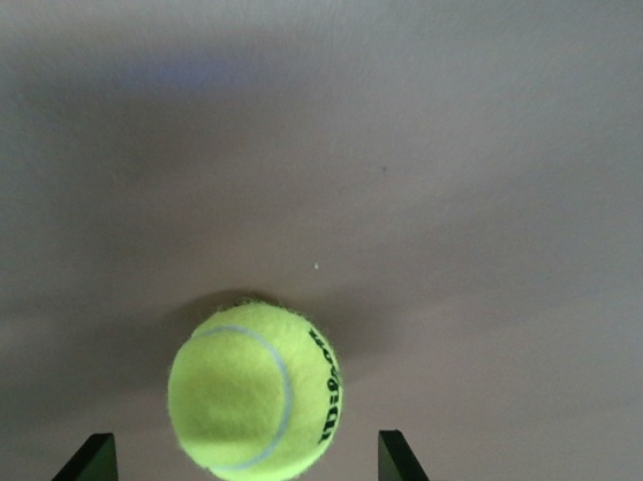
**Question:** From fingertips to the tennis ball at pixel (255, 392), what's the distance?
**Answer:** approximately 0.024 metres

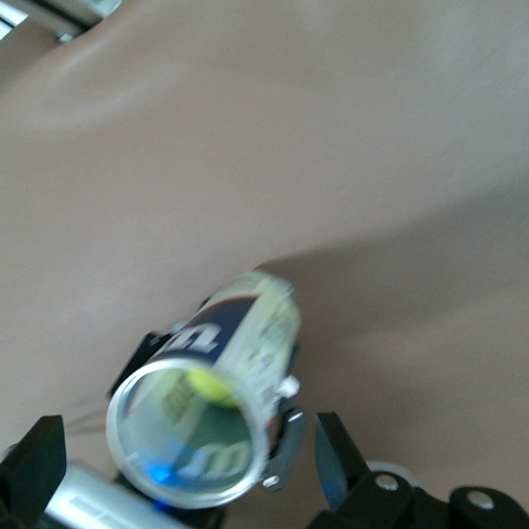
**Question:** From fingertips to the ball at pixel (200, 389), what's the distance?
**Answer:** approximately 0.107 metres

